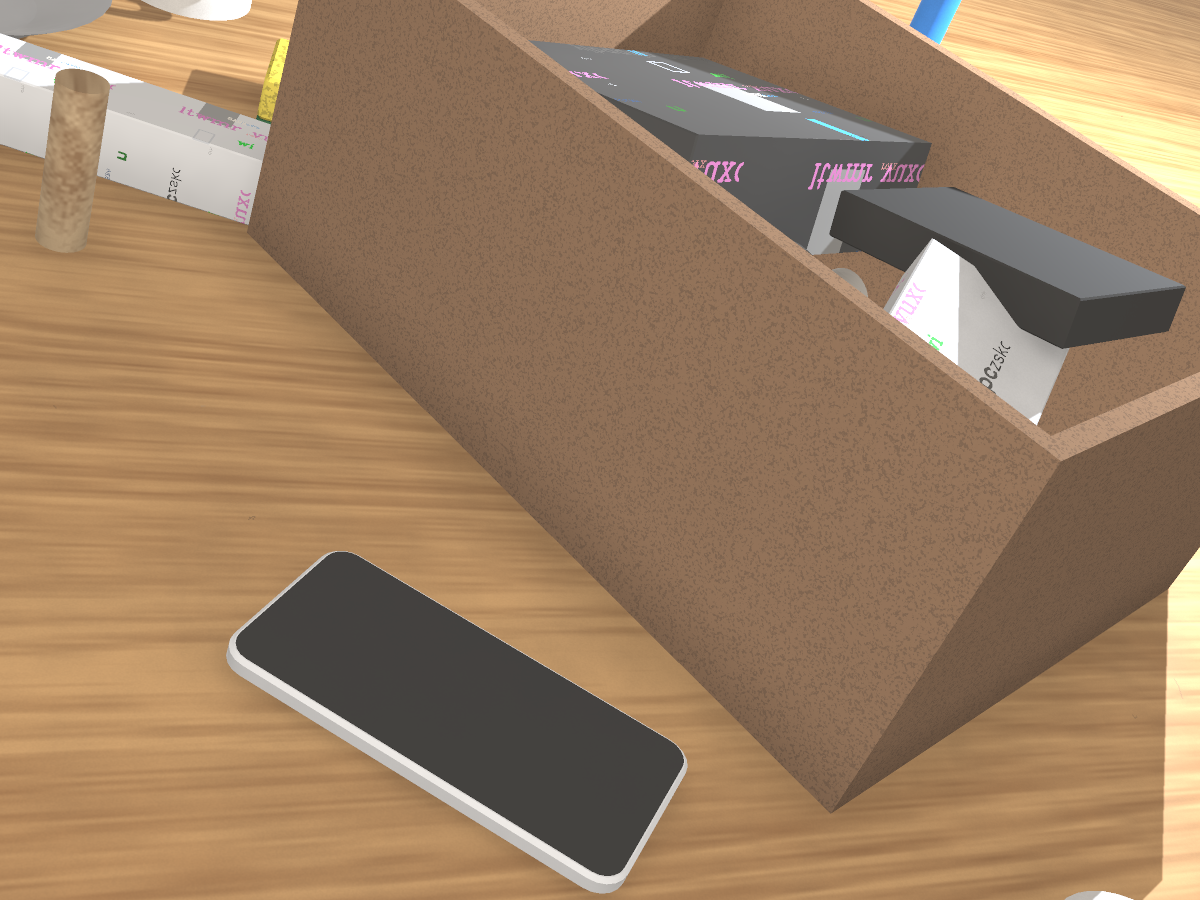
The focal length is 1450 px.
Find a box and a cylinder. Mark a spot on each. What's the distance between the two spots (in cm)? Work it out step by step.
Box: at (1014, 263), depth: about 61.2 cm
Cylinder: at (71, 159), depth: about 62.5 cm
Gap across the image: about 40.6 cm
Depth gap = 62.5 - 61.2 = 1.3 cm
Distance = sqrt(gap across the image^2 + depth gap^2) = sqrt(40.6^2 + 1.3^2) = 40.6 cm
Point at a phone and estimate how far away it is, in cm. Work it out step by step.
Pixel: (463, 717)
Edges: (272, 601), (653, 829)
Span in pixels = sqrt((653 - 272)^2 + (829 - 601)^2) = 444 px
Real span: about 15.5 cm
Distance = focal length * real span / span in pixels = 1450 * 15.5 / 444 = 50.6 cm
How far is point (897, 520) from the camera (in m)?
0.485
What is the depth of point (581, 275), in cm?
56.4
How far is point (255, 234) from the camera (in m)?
0.713
